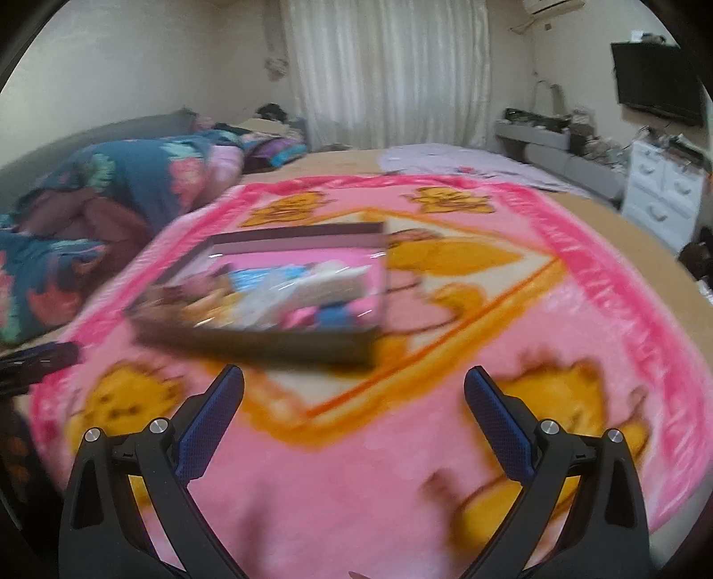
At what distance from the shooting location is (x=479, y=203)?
538 mm

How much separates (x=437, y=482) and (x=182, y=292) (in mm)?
312

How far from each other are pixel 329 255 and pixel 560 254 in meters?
0.36

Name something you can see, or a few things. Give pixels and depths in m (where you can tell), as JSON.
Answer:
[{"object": "cluttered grey shelf", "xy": [534, 129], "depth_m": 1.628}, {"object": "wall television", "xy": [655, 80]}]

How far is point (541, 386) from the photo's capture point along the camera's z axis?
0.17 metres

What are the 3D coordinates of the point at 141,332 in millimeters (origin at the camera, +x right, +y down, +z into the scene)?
(-246, 46, 244)

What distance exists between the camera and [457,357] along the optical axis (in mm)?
210

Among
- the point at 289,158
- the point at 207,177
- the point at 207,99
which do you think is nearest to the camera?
the point at 207,177

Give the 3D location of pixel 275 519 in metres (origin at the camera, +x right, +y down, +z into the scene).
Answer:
(-0.046, 0.133, 0.114)

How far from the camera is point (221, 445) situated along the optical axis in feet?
0.50

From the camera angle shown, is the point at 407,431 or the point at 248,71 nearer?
the point at 407,431

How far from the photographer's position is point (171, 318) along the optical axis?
0.26m

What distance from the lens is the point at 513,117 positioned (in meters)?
2.05

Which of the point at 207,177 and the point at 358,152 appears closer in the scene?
the point at 207,177

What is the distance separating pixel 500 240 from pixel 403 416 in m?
0.33

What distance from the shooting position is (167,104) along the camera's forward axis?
1.39 m

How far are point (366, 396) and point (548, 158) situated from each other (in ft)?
7.58

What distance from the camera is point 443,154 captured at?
4.018ft
